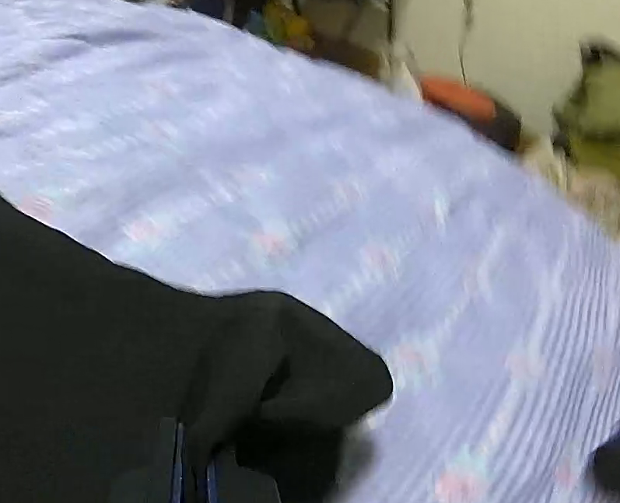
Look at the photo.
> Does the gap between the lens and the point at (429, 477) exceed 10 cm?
yes
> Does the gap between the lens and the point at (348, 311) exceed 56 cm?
no
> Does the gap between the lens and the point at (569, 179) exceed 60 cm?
yes
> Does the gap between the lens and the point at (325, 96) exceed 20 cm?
yes
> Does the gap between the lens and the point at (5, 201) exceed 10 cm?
yes
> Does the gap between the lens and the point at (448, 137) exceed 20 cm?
yes
